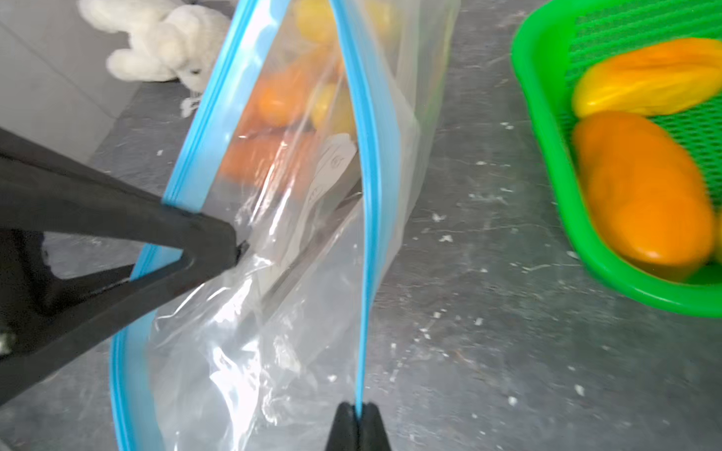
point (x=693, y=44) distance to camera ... 29.3 centimetres
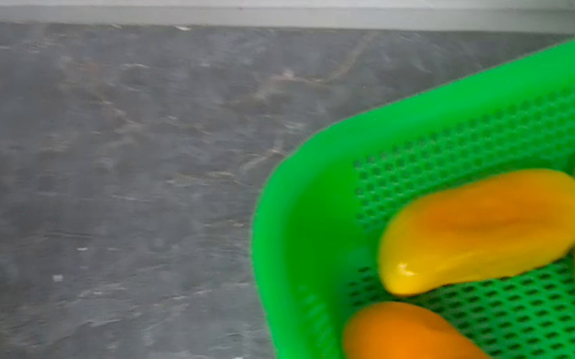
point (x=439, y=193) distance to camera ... 27.8 centimetres
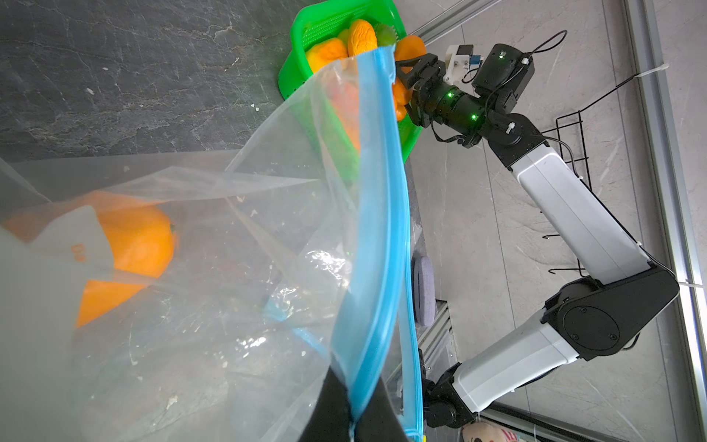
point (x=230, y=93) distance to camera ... 32.9 centimetres
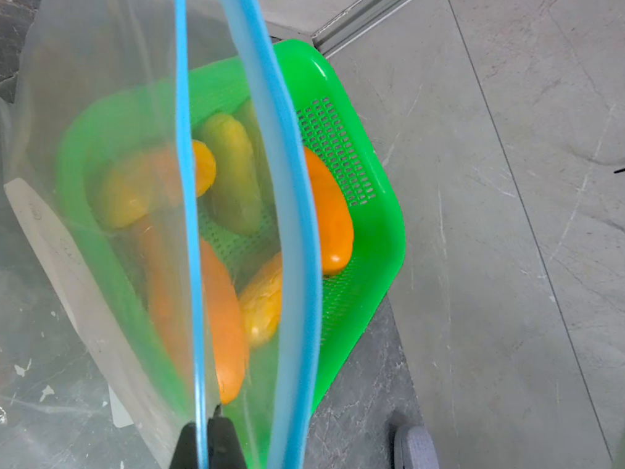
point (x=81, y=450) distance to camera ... 27.6 centimetres
